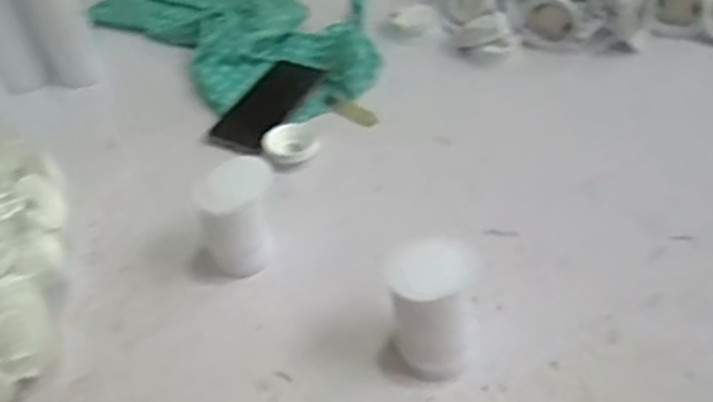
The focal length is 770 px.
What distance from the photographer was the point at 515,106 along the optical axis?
87.1cm

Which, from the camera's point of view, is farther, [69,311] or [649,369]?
[69,311]

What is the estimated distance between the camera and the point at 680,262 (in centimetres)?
69.6

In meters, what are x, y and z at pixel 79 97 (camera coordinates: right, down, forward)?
(-0.356, -0.133, 0.985)

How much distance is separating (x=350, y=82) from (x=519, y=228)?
1.021ft

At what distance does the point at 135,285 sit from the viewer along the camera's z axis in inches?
29.09

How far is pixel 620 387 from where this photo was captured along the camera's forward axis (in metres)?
0.606

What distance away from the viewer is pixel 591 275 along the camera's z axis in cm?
69.1

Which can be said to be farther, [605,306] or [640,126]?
[640,126]

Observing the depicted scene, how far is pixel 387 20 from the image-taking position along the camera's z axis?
102.8cm

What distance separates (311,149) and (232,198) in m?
0.178

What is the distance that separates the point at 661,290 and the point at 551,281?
9.3 centimetres

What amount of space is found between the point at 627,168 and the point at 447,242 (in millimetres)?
207

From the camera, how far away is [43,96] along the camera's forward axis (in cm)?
101.0

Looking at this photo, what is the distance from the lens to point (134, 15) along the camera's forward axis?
1.117 metres

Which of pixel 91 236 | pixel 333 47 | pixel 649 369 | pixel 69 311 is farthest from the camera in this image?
pixel 333 47

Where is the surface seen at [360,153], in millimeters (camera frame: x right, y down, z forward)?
(5, -53, 840)

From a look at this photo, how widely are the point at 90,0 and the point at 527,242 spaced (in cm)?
86.4

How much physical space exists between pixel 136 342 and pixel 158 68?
0.429 m

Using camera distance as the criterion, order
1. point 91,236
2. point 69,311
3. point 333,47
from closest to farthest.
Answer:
point 69,311
point 91,236
point 333,47

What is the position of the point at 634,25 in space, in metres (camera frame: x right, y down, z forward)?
(0.345, -0.217, 0.947)

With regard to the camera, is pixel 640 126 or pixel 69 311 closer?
pixel 69 311

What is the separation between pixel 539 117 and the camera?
0.845 m
